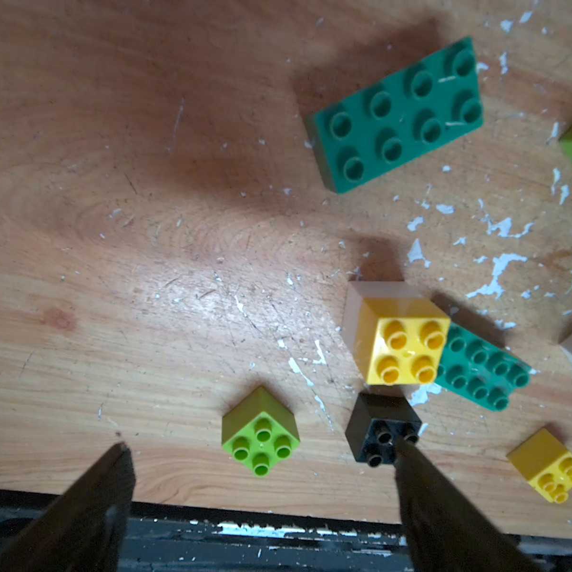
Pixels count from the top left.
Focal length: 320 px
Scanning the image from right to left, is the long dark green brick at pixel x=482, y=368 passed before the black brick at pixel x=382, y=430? yes
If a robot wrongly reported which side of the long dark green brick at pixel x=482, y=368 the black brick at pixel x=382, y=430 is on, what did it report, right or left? right
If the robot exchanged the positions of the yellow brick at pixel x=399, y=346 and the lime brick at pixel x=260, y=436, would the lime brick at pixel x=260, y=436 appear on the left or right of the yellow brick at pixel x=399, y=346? right
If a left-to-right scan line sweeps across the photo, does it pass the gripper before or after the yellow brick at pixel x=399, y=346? before
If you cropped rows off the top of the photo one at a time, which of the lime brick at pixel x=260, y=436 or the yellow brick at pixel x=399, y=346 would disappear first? the yellow brick
